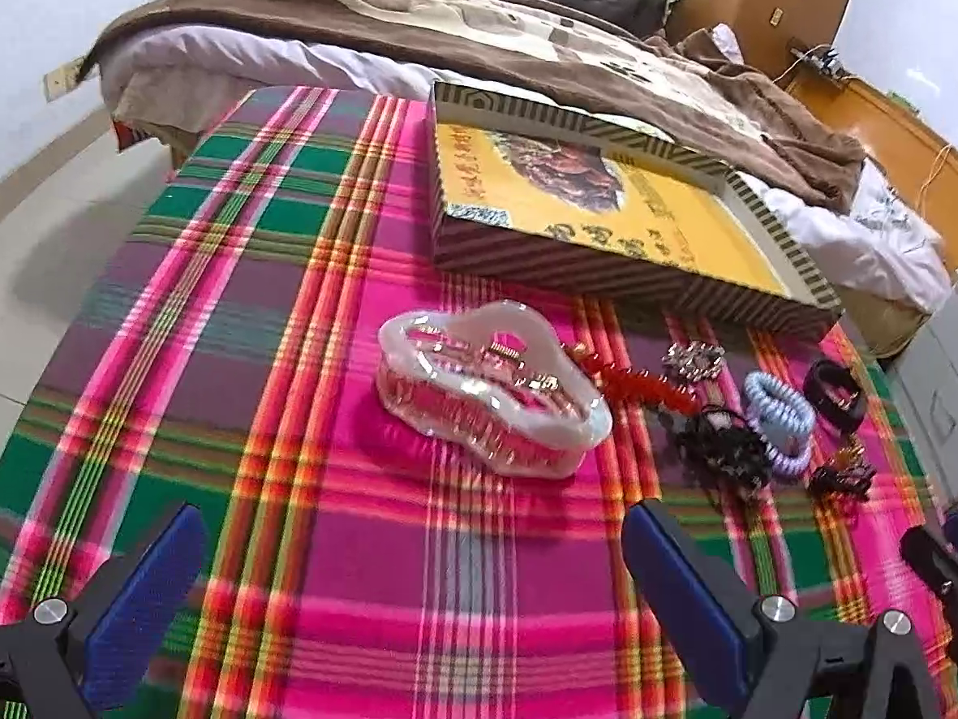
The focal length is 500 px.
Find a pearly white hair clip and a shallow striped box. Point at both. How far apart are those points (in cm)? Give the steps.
Pearly white hair clip: pixel (523, 410), depth ≈ 16.8 cm
Shallow striped box: pixel (491, 226), depth ≈ 23.9 cm
Offset across the image ≈ 8.2 cm
Depth offset = 23.9 - 16.8 = 7.1 cm
Total distance = √(offset across the image² + depth offset²) = √(8.2² + 7.1²) = 10.8 cm
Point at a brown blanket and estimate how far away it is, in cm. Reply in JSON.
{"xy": [365, 3], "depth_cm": 79.9}
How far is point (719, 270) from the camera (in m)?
0.328
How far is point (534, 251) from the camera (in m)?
0.250
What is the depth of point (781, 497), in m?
0.201
